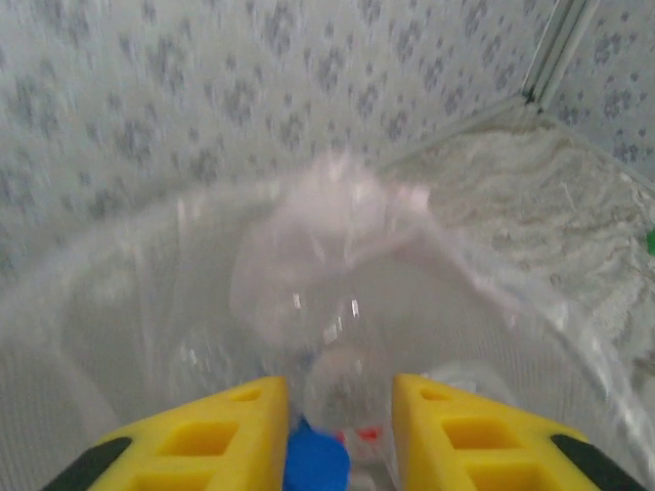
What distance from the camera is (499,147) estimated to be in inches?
24.62

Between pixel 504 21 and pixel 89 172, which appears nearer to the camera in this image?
pixel 89 172

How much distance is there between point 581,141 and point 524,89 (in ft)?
0.536

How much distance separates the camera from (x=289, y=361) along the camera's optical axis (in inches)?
8.40

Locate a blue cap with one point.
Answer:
(315, 462)

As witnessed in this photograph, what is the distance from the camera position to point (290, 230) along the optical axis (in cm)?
17.7

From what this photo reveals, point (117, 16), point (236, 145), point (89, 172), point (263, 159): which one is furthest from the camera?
point (263, 159)

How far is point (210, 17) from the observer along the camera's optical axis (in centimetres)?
35.7

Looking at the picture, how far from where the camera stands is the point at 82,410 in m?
0.174

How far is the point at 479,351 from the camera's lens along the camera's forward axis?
174 millimetres

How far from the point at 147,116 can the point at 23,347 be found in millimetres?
292

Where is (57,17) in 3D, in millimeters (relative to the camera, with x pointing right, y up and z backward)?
(-207, 172, -299)

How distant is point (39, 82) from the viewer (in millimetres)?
321

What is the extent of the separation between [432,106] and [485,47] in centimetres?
11.1

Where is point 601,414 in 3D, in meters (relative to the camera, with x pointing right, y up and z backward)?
(0.099, -0.062, -0.146)

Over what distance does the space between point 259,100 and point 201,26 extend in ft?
0.336

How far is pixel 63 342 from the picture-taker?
16.8 cm

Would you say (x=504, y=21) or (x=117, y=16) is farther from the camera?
(x=504, y=21)
